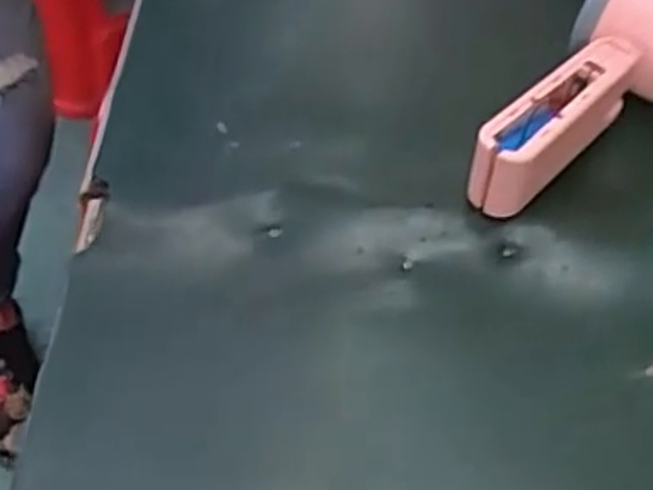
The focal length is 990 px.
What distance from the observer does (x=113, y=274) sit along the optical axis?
40.8 cm

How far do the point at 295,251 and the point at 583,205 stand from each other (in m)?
0.13

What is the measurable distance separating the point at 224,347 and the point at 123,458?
0.06 metres

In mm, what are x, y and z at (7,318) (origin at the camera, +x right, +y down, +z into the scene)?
(-360, 82, 1134)

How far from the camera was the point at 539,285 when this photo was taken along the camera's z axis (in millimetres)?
420

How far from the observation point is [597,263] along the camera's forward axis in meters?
0.43

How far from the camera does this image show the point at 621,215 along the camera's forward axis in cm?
44.4

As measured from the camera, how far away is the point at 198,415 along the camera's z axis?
380 millimetres

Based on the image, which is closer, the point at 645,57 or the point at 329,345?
the point at 329,345

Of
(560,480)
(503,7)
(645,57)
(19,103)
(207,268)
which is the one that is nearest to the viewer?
(560,480)

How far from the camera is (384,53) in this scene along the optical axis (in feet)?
2.13

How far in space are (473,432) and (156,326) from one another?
5.18 inches

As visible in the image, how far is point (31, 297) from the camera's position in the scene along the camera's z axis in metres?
1.22

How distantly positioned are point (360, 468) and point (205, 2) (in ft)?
1.10

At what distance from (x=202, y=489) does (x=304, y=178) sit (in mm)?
158

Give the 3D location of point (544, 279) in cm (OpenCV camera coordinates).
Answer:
(9.3, 1.5, 42.3)

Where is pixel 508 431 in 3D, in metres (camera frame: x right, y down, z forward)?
(0.070, 0.071, 0.382)

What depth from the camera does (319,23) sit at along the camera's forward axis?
2.042 ft

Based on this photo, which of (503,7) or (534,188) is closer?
(534,188)

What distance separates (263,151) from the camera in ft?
1.55

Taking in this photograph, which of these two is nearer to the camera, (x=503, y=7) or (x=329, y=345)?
(x=329, y=345)

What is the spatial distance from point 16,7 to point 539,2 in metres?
0.38

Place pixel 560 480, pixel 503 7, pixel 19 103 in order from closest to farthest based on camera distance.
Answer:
1. pixel 560 480
2. pixel 503 7
3. pixel 19 103
